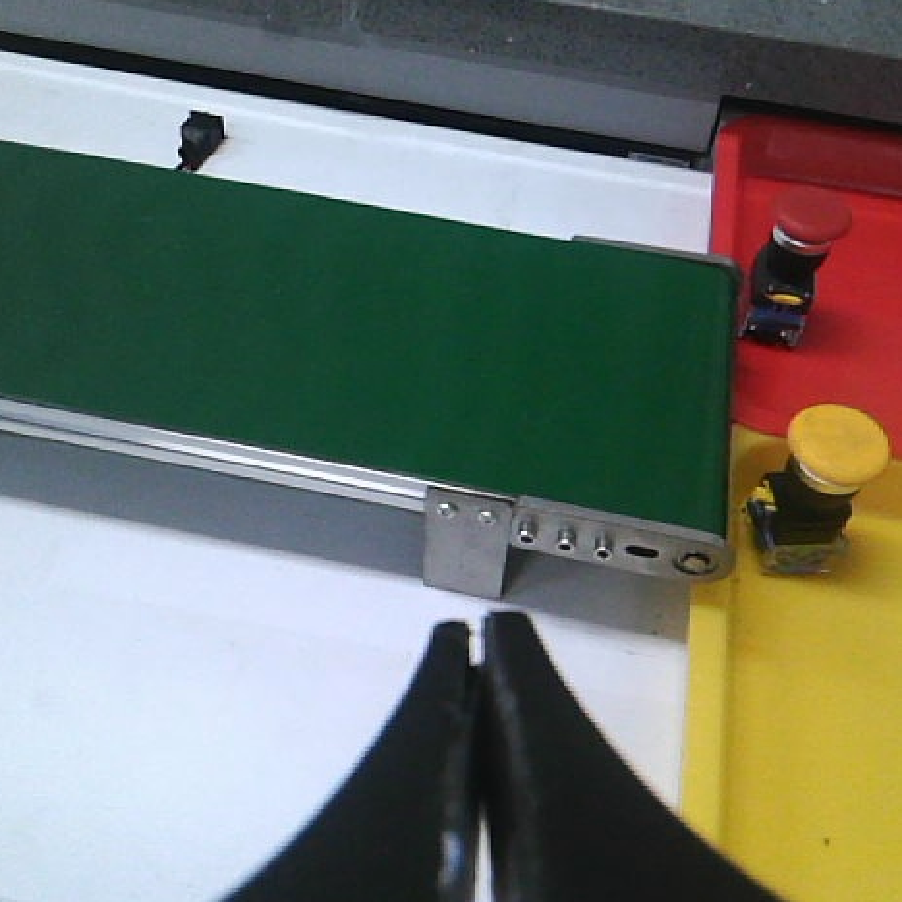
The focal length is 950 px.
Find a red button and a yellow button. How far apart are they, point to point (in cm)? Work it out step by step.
Red button: at (810, 213), depth ≈ 44.7 cm
Yellow button: at (839, 445), depth ≈ 35.9 cm
Difference across the image ≈ 10.9 cm
Depth difference = 44.7 − 35.9 = 8.8 cm
Total distance = √(difference across the image² + depth difference²) = √(10.9² + 8.8²) = 14.0 cm
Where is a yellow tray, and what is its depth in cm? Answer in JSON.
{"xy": [895, 709], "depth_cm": 37.3}
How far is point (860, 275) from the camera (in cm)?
53.7
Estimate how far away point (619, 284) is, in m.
0.422
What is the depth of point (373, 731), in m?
0.359
